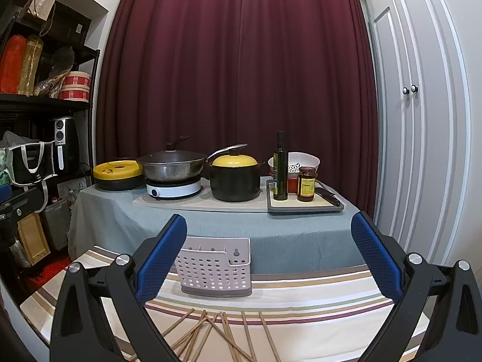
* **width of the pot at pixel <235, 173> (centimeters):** 21.2
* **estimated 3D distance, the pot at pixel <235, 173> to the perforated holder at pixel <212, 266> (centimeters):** 41.9
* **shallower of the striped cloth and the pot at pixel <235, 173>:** striped cloth
